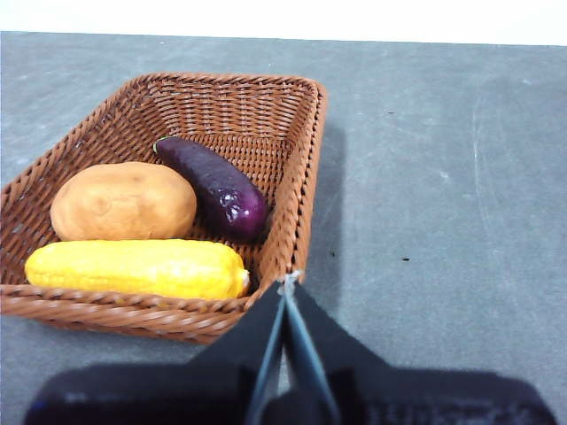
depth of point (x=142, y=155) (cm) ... 36.6
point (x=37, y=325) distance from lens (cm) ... 24.5
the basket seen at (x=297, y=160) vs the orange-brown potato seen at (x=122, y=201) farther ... basket
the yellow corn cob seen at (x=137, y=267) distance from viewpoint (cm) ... 21.4
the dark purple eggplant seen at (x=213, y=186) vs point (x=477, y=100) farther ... point (x=477, y=100)
